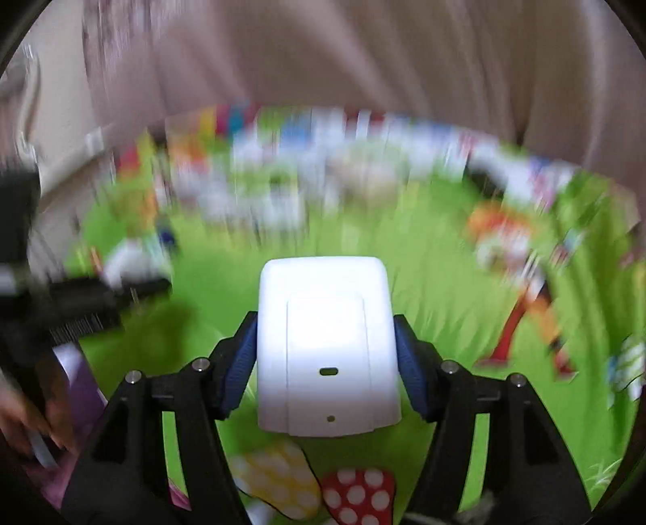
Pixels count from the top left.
[INFO] the inset panel located at (327, 347) vs the surface at (323, 165) nearer camera: the inset panel located at (327, 347)
[INFO] the surface at (378, 451)–the inset panel located at (327, 347) distance: 117 millimetres
[INFO] which farther the surface at (311, 215) or the surface at (378, 451): the surface at (311, 215)
[INFO] nearer item, the surface at (320, 148) vs the surface at (167, 432): the surface at (167, 432)
[INFO] closest between the surface at (409, 448) and the surface at (226, 145): the surface at (409, 448)
